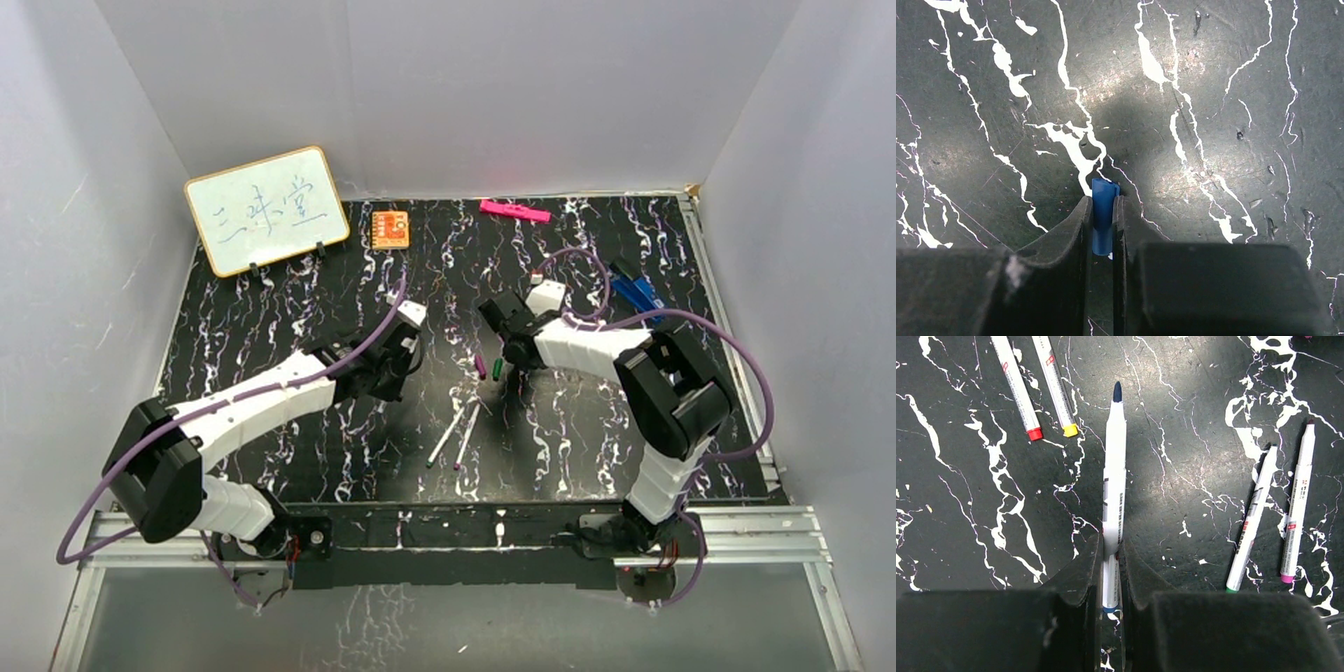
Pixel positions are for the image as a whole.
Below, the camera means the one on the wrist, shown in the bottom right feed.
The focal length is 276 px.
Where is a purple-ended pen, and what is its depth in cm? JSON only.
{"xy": [1296, 504], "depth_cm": 20.9}
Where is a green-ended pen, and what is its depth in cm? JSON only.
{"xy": [1253, 514], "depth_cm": 21.4}
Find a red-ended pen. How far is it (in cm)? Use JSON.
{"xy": [1018, 389], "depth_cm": 19.4}
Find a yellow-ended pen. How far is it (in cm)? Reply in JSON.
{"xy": [1056, 389], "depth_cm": 19.3}
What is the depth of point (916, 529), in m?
0.24
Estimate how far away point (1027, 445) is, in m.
0.21
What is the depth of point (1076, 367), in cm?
19.5
